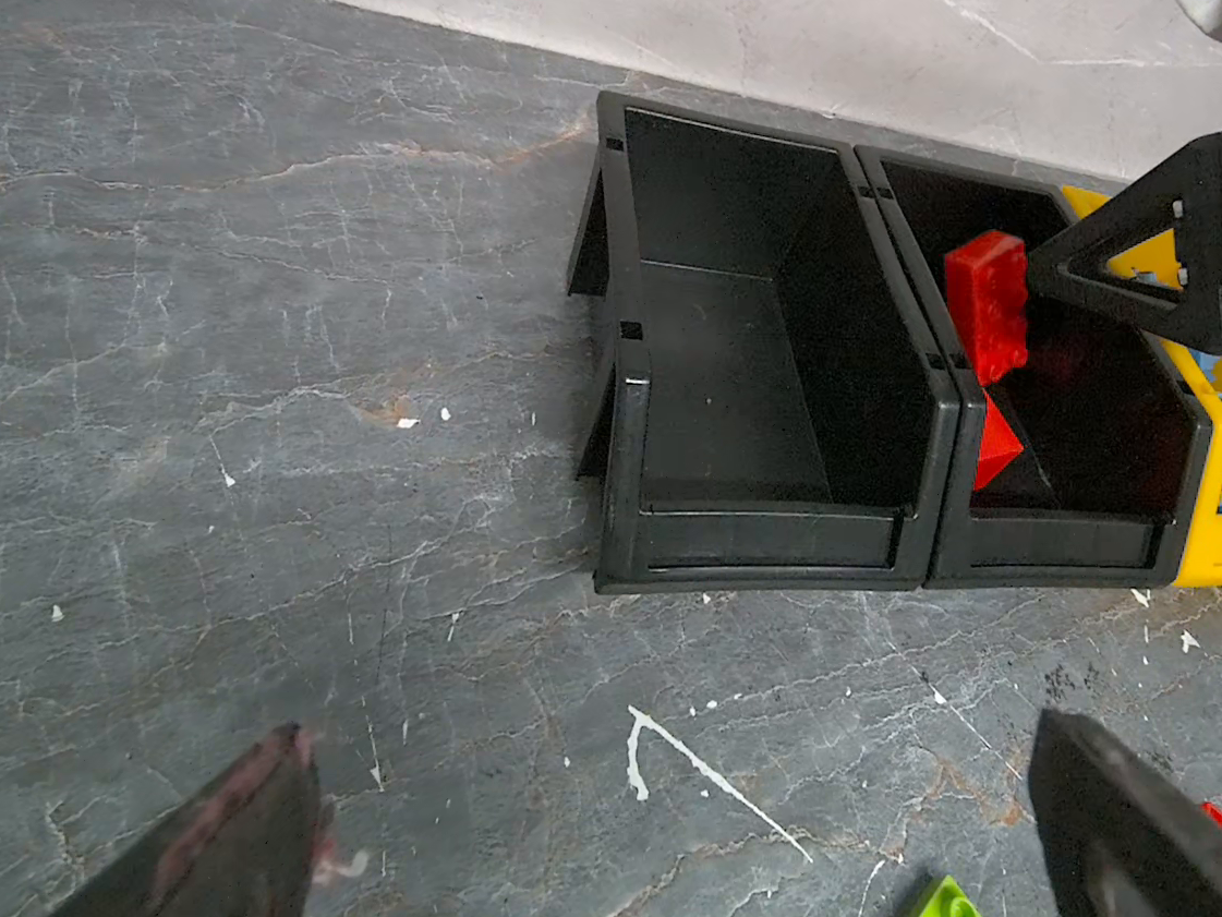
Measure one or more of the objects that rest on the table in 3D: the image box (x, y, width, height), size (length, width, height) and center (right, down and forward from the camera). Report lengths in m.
black plastic bin: [569, 93, 392, 499]; [0.175, 0.125, 0.080]; [0.046, -0.042, 0.285] m

